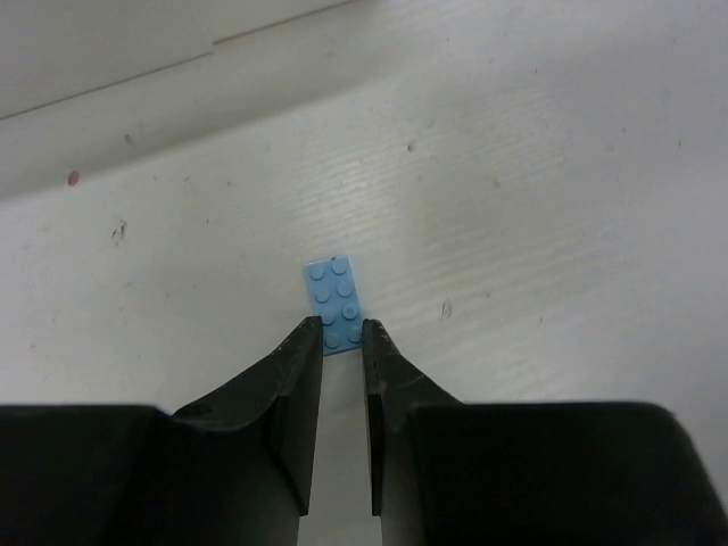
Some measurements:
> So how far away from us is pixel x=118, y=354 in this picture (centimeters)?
about 15.6 centimeters
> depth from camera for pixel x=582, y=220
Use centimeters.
about 16.1 centimeters
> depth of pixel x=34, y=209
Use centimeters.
about 16.0 centimeters
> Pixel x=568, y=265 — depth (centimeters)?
about 16.0 centimeters
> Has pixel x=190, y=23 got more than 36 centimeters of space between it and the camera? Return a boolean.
false
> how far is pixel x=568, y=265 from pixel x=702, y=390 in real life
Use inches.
about 2.5 inches
